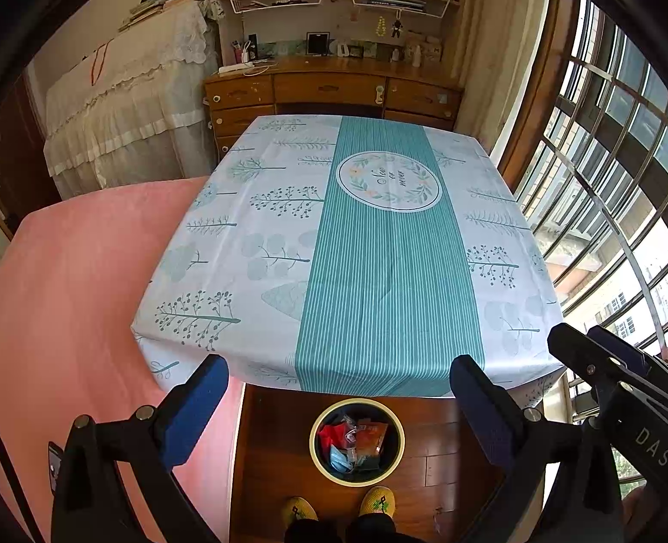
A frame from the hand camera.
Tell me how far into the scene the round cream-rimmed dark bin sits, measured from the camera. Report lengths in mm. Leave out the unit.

564

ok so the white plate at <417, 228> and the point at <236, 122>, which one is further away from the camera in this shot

Not found

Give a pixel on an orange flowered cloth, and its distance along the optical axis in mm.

No orange flowered cloth in this image

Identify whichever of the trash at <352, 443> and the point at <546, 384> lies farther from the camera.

trash at <352, 443>

